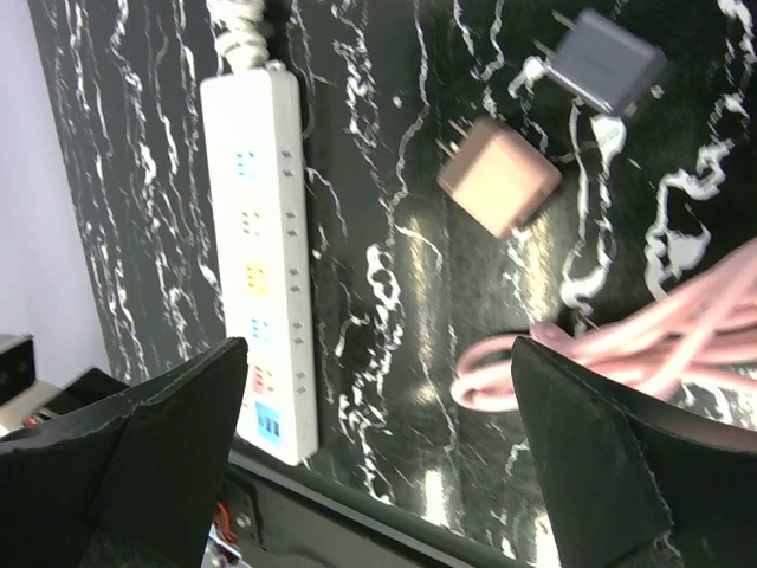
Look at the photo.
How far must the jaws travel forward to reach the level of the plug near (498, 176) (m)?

0.100 m

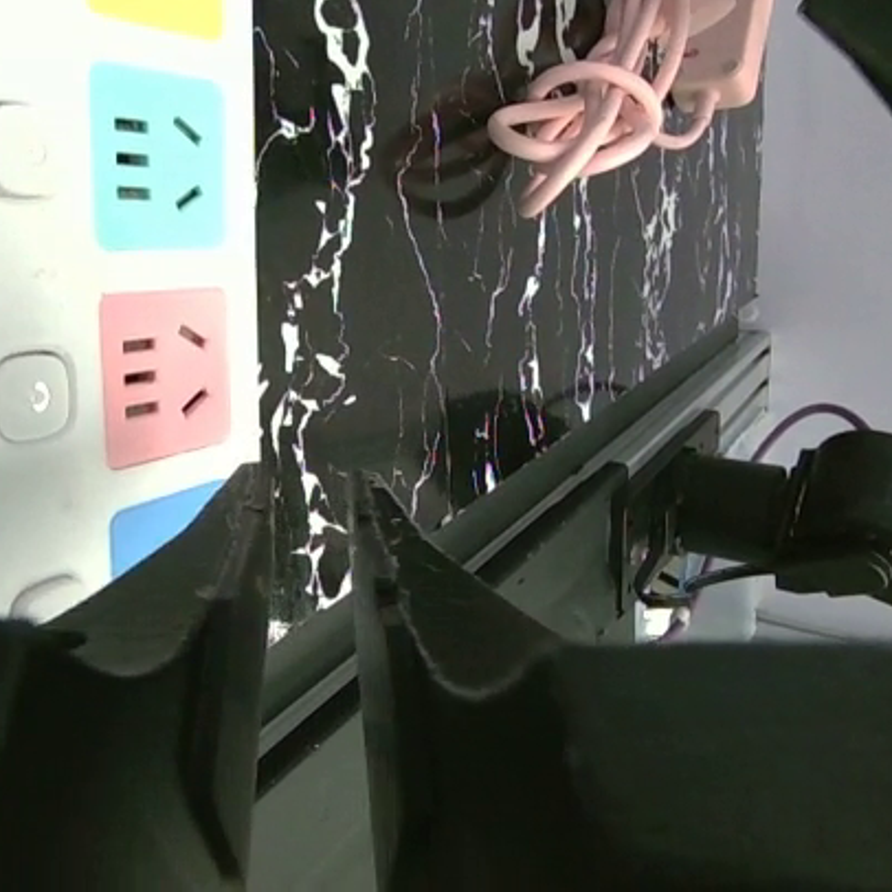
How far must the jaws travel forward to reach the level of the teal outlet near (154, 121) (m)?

0.061 m

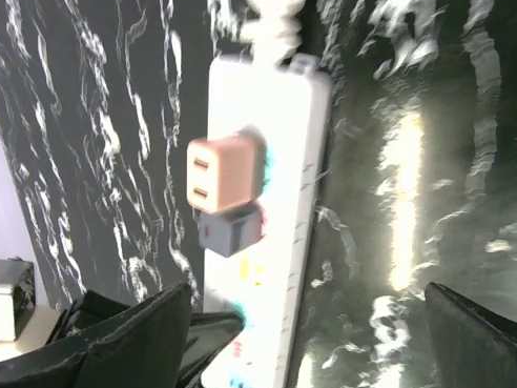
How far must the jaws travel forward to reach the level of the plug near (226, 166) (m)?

0.106 m

